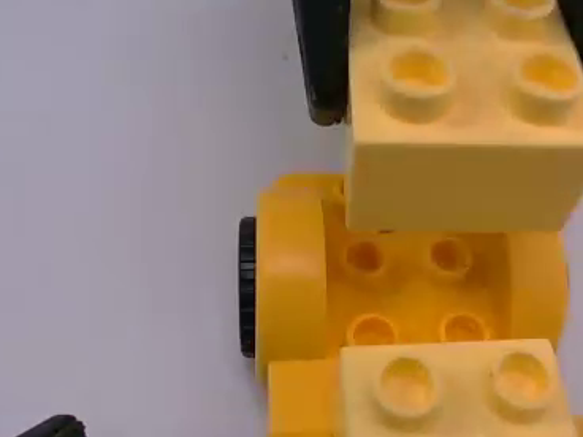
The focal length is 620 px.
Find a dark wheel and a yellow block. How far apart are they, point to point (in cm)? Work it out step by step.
Dark wheel: at (247, 227), depth ≈ 11.5 cm
Yellow block: at (336, 287), depth ≈ 11.2 cm
Difference in the image plane ≈ 2.0 cm
Depth difference = 11.5 - 11.2 = 0.3 cm
Total distance = sqrt(difference in the image plane^2 + depth difference^2) = sqrt(2.0^2 + 0.3^2) = 2.0 cm
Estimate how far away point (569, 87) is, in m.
0.079
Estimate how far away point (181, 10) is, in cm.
18.8
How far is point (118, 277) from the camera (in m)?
0.132
